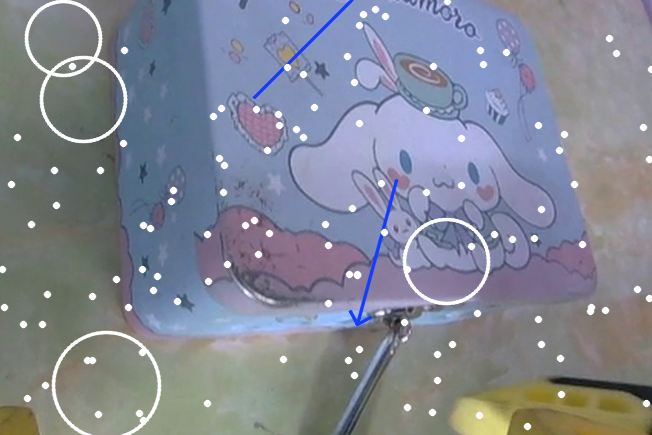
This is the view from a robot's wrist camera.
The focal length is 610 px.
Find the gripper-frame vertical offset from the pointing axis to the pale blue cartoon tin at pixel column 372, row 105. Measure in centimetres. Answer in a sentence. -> From the hand camera's perspective, the pale blue cartoon tin at pixel column 372, row 105 is offset from the gripper centerline by 0.7 cm up.
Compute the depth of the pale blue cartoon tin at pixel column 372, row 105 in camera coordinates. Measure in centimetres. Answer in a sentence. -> Judging by eye, the pale blue cartoon tin at pixel column 372, row 105 is 19.6 cm from the camera.
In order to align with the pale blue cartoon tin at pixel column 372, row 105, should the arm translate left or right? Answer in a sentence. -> From the hand's current position, the pale blue cartoon tin at pixel column 372, row 105 is to the right.
